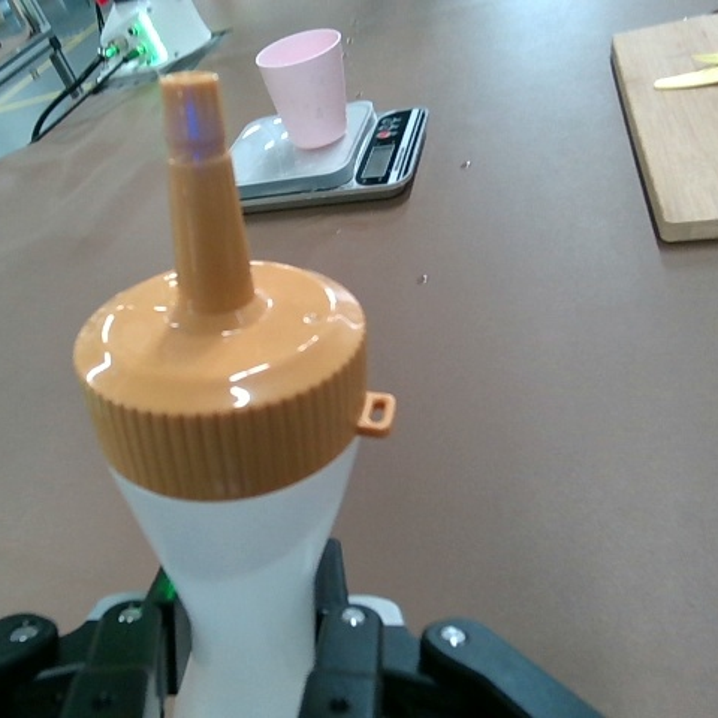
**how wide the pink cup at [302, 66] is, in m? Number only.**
0.066

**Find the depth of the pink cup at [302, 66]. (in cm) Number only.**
48.1

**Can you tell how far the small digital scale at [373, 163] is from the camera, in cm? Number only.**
53.2

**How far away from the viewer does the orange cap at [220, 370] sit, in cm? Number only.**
8.6

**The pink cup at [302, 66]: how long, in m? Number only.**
0.100

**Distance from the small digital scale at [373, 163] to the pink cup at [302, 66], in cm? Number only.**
10.5

